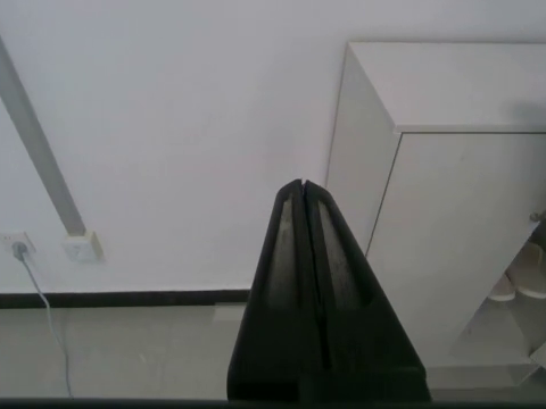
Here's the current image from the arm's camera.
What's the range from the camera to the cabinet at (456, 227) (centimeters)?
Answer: 50.8 cm
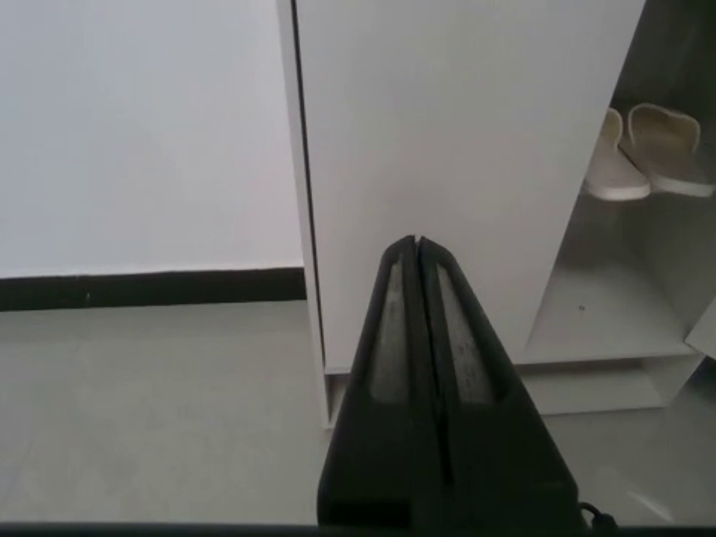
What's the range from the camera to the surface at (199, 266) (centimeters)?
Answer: 80.0 cm
